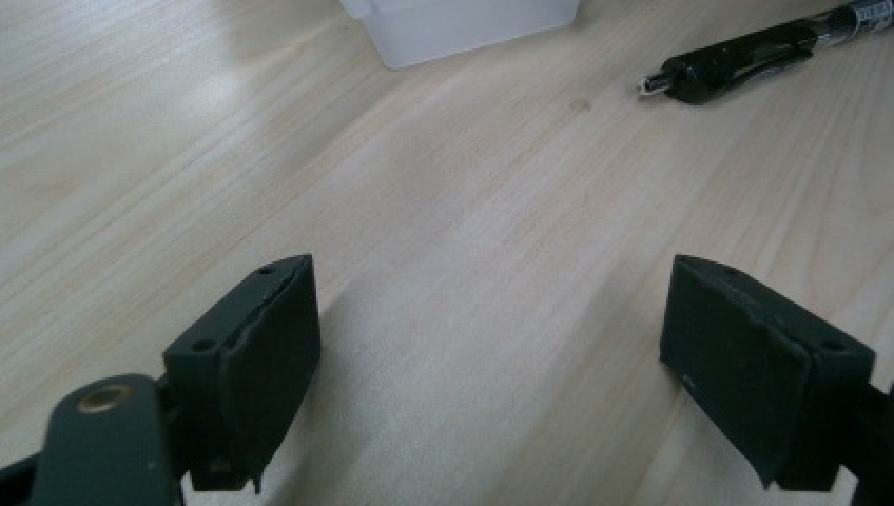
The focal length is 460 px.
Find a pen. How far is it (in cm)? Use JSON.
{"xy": [755, 53], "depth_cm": 13.9}
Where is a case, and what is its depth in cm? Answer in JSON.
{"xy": [464, 26], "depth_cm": 15.9}
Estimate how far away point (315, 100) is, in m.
0.141
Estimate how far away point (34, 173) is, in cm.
12.7
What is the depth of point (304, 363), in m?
0.087
